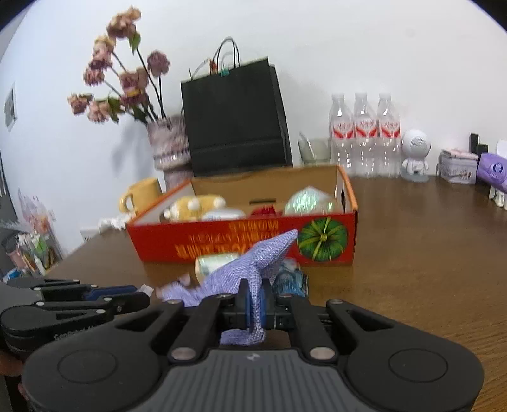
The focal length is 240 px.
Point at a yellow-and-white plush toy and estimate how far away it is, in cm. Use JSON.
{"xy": [189, 208], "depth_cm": 36.3}
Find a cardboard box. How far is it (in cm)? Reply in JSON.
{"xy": [157, 242], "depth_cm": 32.9}
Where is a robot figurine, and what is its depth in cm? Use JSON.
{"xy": [416, 146], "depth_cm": 46.1}
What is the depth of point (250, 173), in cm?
47.9
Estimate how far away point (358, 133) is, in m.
0.512
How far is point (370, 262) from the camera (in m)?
0.266
